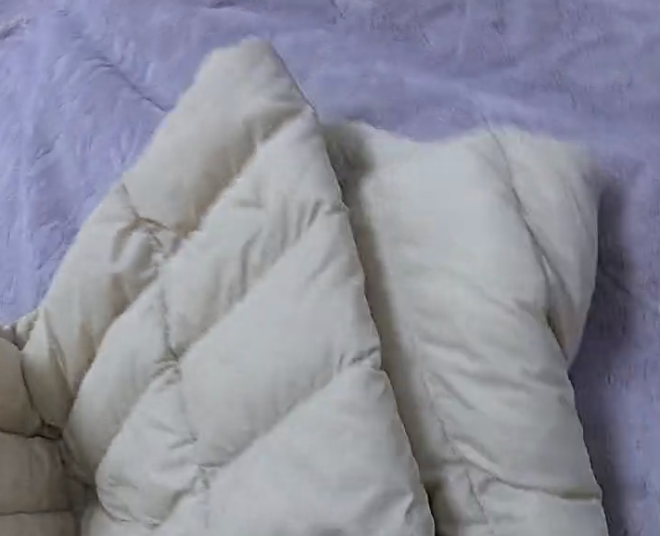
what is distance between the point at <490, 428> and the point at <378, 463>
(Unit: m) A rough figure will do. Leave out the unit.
0.03

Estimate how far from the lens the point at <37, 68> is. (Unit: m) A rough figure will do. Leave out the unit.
0.50

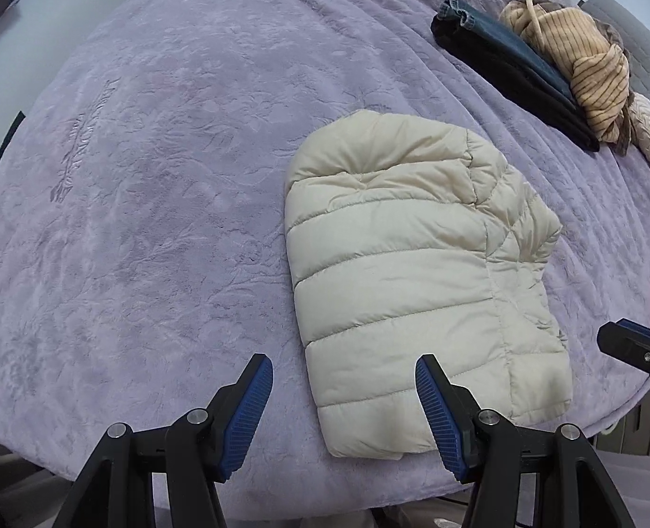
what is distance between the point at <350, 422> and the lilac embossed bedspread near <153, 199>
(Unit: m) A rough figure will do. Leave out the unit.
0.31

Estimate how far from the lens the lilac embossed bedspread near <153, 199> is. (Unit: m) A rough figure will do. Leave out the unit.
0.29

